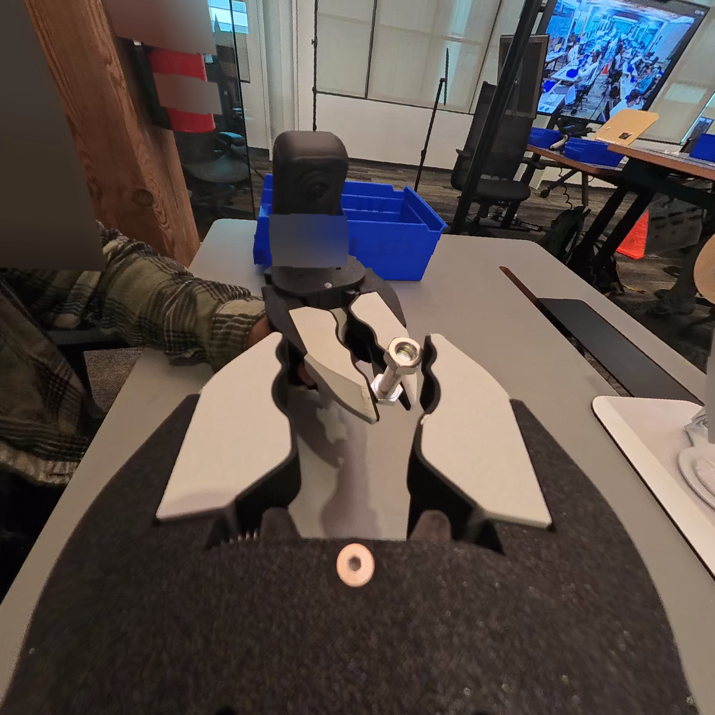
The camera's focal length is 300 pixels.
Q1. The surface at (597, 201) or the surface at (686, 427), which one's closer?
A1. surface at (686, 427)

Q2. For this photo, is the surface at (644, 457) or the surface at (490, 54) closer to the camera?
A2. surface at (644, 457)

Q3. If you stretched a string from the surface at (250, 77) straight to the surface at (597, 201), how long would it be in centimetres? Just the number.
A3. 513

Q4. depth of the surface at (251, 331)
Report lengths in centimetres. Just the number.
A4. 28

